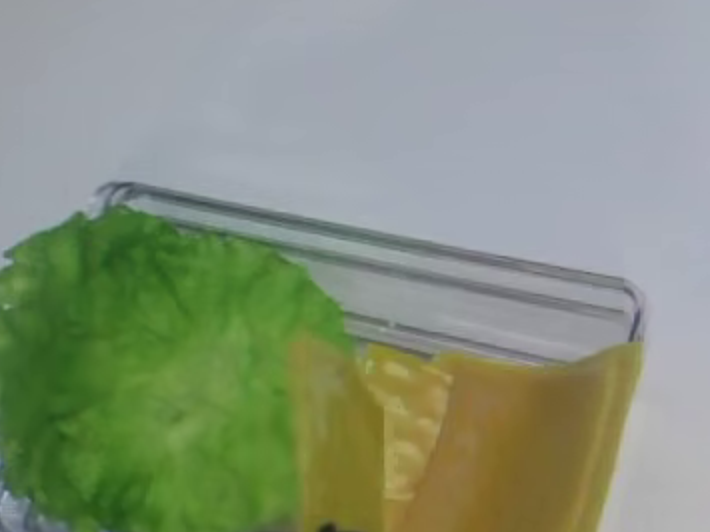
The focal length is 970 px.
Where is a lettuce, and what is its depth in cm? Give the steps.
Location: (133, 343)
Edge pixels: (112, 531), (189, 233)
Apparent size = √((189 - 112)² + (531 - 233)²) = 308 px
Real size ≈ 11.2 cm
Depth = focal length · real size / apparent size = 970 · 11.2 / 308 = 35.3 cm
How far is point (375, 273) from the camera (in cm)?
38.6
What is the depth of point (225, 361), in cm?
35.9
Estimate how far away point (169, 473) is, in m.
0.352
